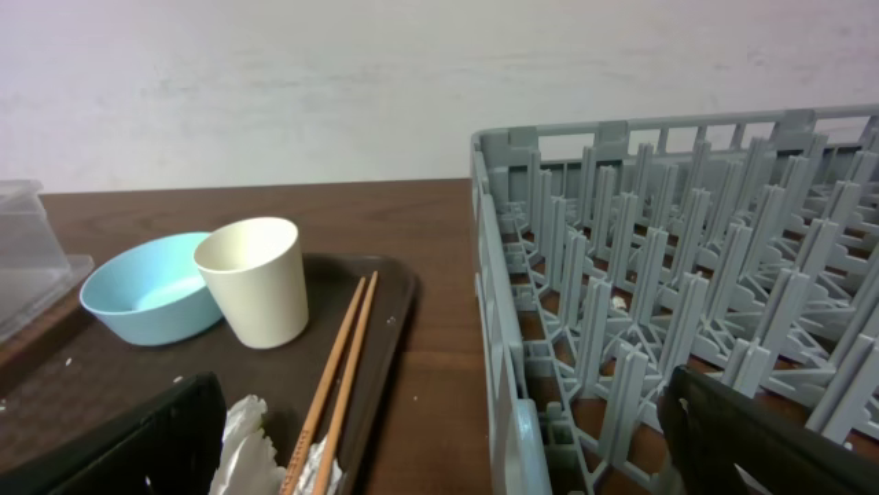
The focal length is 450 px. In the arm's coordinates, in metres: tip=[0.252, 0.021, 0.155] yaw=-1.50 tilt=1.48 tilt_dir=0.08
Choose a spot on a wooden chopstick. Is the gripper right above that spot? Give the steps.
Wooden chopstick: pixel (306, 435)
Where the gripper would land: below the picture
Error right in the picture ≈ -0.094 m
Error up in the picture ≈ 0.114 m
Picture right, in the arm's axes = (cos(yaw), sin(yaw)) = (cos(-1.50), sin(-1.50)) = (0.071, -0.997)
Picture up, in the arm's axes = (-sin(yaw), cos(yaw)) = (0.997, 0.071)
Move = error right × picture right + error up × picture up = -0.094 × (0.071, -0.997) + 0.114 × (0.997, 0.071) = (0.107, 0.102) m
Goal = tip + move = (0.252, 0.021) + (0.107, 0.102) = (0.359, 0.123) m
Length of the move = √(0.107² + 0.102²) = 0.148 m
Lined up (within 0.02 m)? 0.148 ≥ 0.02, so no
